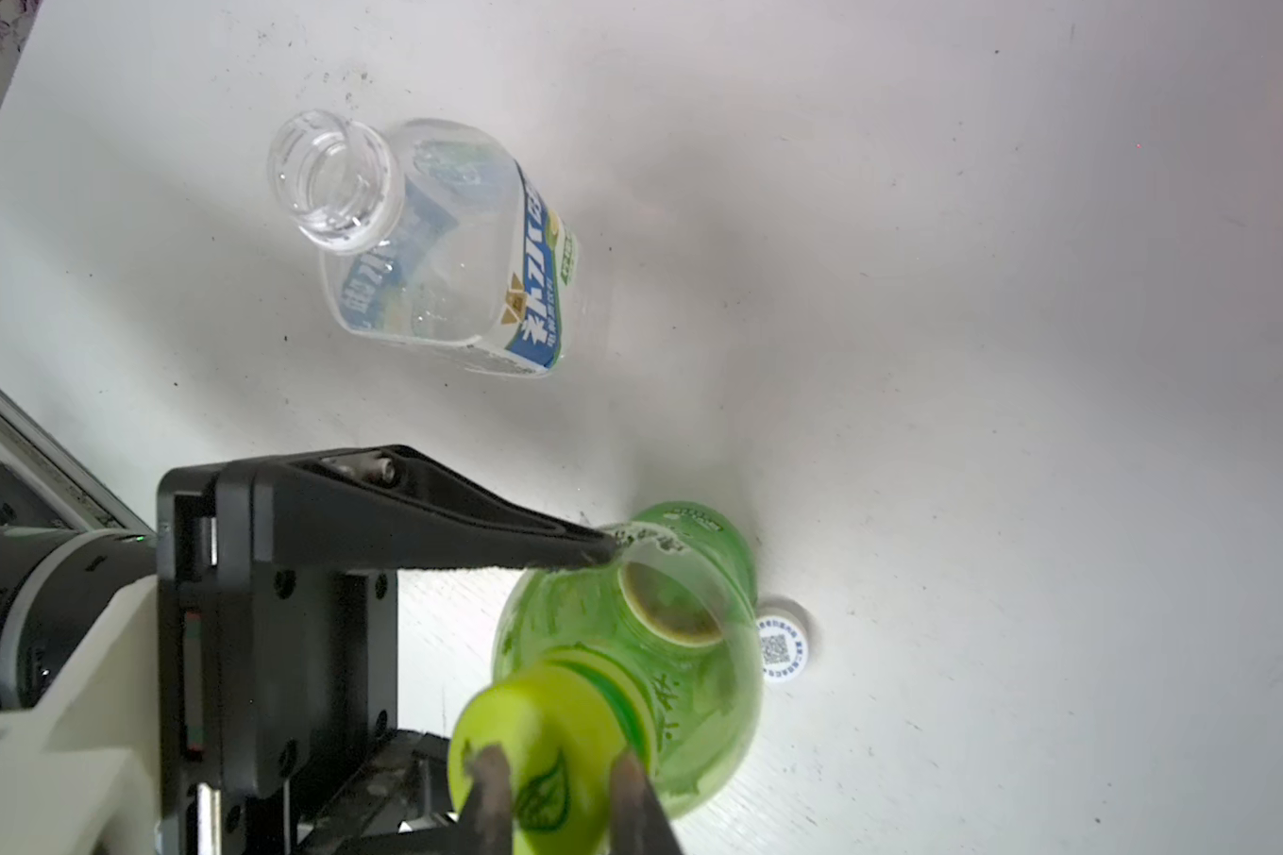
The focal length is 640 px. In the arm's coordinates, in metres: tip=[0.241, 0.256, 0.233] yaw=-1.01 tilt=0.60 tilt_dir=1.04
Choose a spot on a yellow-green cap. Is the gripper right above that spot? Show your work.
Yellow-green cap: at (536, 779)
Going straight down, the gripper lands at: (553, 792)
Offset right in the image ~ -0.003 m
Offset up in the image ~ 0.002 m
Image right, in the arm's axes = (cos(yaw), sin(yaw)) = (cos(-1.01), sin(-1.01)) = (0.532, -0.847)
Image up, in the arm's axes = (-sin(yaw), cos(yaw)) = (0.847, 0.532)
Move = offset right * image right + offset up * image up = -0.003 * (0.532, -0.847) + 0.002 * (0.847, 0.532) = (0.000, 0.004) m
Goal = tip + move = (0.241, 0.256) + (0.000, 0.004) = (0.241, 0.260) m
Length of the move = sqrt(0.000**2 + 0.004**2) = 0.004 m
Lined up (within 0.02 m)? 0.004 < 0.02, so yes
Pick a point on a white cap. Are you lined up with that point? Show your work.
White cap: at (779, 649)
Going straight down, the gripper lands at: (553, 792)
Offset right in the image ~ 0.039 m
Offset up in the image ~ -0.032 m (as if seen from straight overhead; perspective puts the point's pixel above the landing spot)
Image right, in the arm's axes = (cos(yaw), sin(yaw)) = (cos(-1.01), sin(-1.01)) = (0.532, -0.847)
Image up, in the arm's axes = (-sin(yaw), cos(yaw)) = (0.847, 0.532)
Move = offset right * image right + offset up * image up = 0.039 * (0.532, -0.847) + (-0.032) * (0.847, 0.532) = (-0.006, -0.050) m
Goal = tip + move = (0.241, 0.256) + (-0.006, -0.050) = (0.235, 0.206) m
Length of the move = sqrt((-0.006)**2 + (-0.050)**2) = 0.050 m
Lined up (within 0.02 m)? 0.050 >= 0.02, so no
